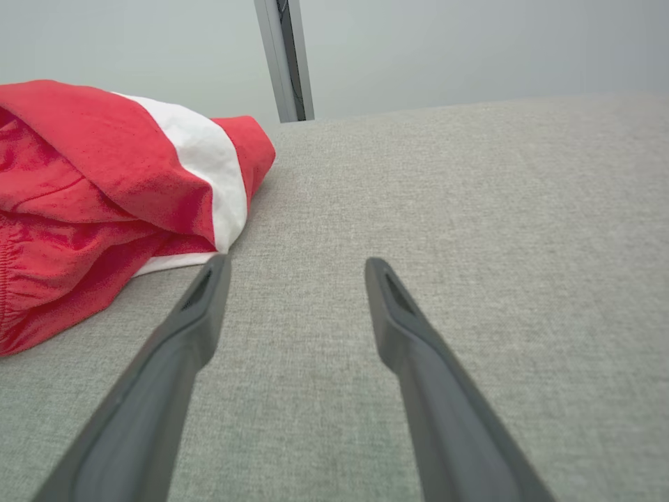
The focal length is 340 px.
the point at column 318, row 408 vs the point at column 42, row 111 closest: the point at column 318, row 408
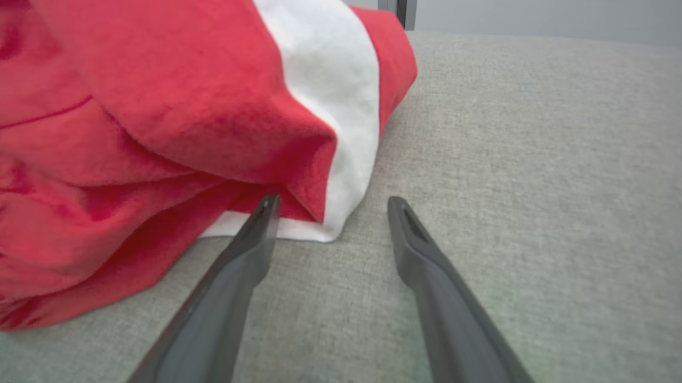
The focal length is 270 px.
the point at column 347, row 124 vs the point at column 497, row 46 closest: the point at column 347, row 124
